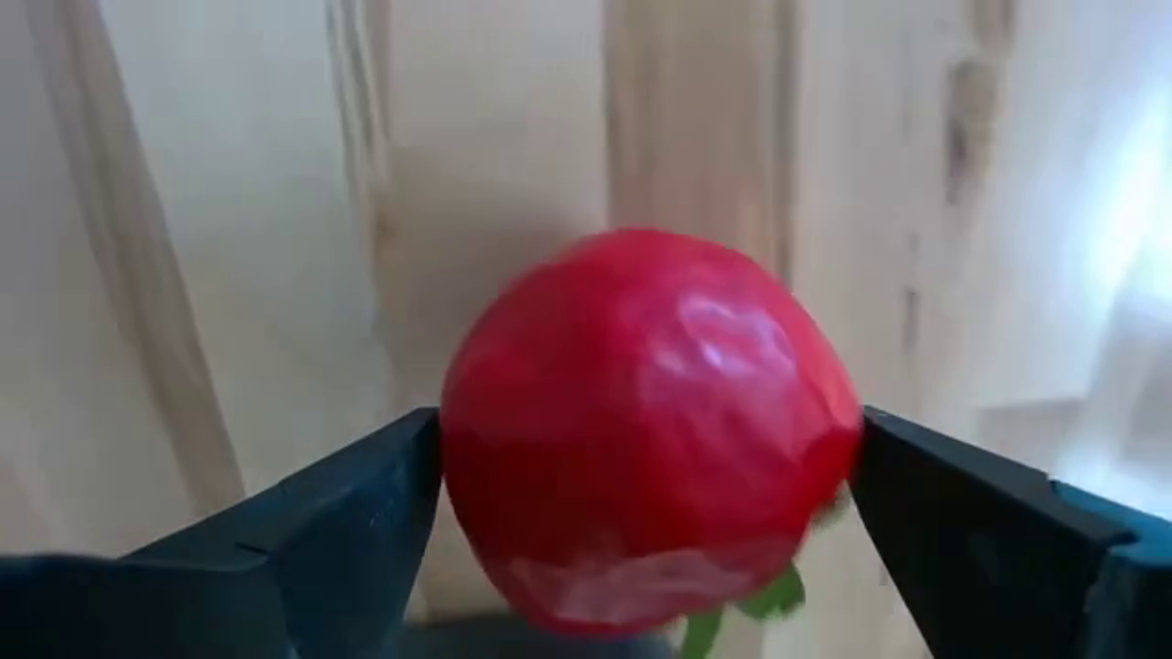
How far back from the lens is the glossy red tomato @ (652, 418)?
80mm
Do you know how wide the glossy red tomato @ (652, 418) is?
65mm
